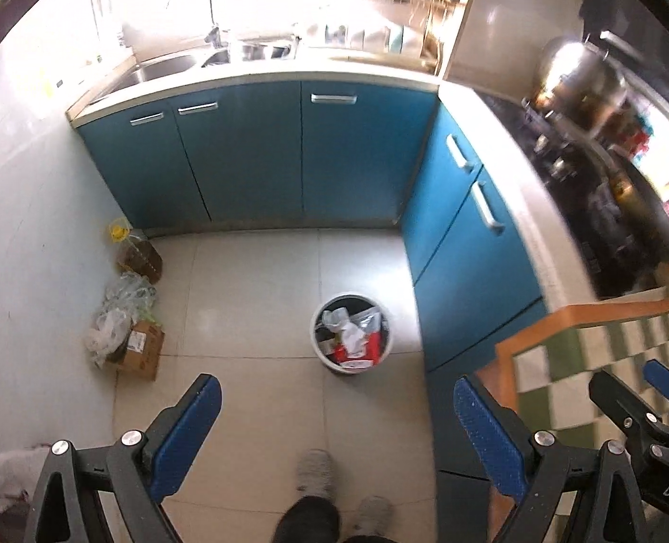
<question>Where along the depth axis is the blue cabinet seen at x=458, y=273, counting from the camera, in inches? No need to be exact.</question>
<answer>roughly 28 in</answer>
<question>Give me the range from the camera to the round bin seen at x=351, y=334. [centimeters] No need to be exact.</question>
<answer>roughly 84 cm</answer>
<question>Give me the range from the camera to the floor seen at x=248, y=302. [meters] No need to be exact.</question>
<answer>roughly 1.10 m</answer>
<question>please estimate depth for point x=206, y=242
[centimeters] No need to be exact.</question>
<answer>roughly 123 cm</answer>
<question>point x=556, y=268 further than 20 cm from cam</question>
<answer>yes</answer>
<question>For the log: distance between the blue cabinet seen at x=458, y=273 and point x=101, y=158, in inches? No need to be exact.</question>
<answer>roughly 50 in</answer>
